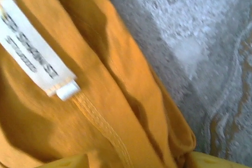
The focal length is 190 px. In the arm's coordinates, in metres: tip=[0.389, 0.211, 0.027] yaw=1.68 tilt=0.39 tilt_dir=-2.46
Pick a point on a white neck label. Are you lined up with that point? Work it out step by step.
White neck label: pixel (30, 50)
Going straight down, the gripper lands at: (137, 161)
Gap right in the picture ≈ -0.045 m
Gap up in the picture ≈ 0.054 m
Picture right, in the arm's axes = (cos(yaw), sin(yaw)) = (cos(1.68), sin(1.68)) = (-0.109, 0.994)
Picture up, in the arm's axes = (-sin(yaw), cos(yaw)) = (-0.994, -0.109)
Move = gap right · picture right + gap up · picture up = -0.045 · (-0.109, 0.994) + 0.054 · (-0.994, -0.109) = (-0.049, -0.051) m
Goal = tip + move = (0.389, 0.211) + (-0.049, -0.051) = (0.340, 0.160) m
Distance to move = √((-0.049)² + (-0.051)²) = 0.071 m
Lined up (within 0.02 m)? 0.071 ≥ 0.02, so no
